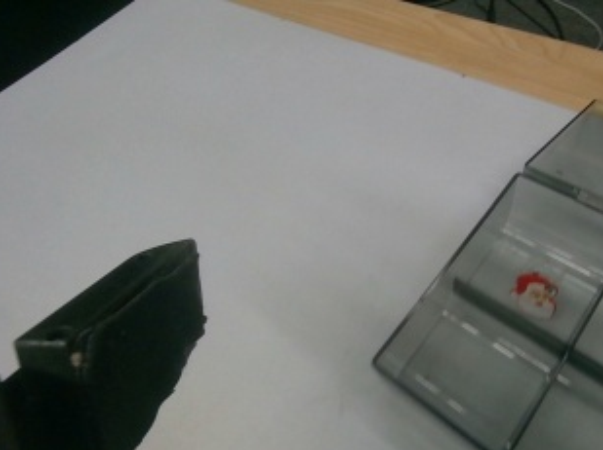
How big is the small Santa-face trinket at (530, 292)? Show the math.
Actual size: about 2.1 cm
Edges: (516, 285), (554, 304)
Size in the image = sqrt((554 - 516)^2 + (304 - 285)^2) = 42 px
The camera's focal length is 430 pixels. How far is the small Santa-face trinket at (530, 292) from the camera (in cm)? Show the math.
Depth = focal length * actual size / size in the image = 430 * 2.1 / 42 = 21.5 cm
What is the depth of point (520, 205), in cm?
23.2
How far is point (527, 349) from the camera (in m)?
0.210
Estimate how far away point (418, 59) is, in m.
0.349
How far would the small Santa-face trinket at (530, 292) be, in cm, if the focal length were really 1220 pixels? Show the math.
Depth = focal length * actual size / size in the image = 1220 * 2.1 / 42 = 61.0 cm
